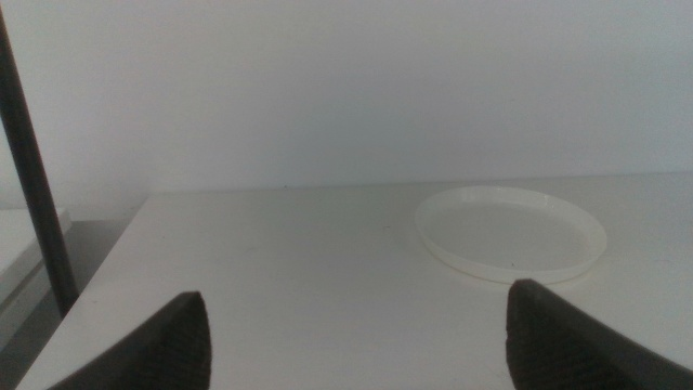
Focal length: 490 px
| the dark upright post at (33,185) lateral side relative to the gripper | Left |
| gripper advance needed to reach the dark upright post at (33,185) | 280 mm |
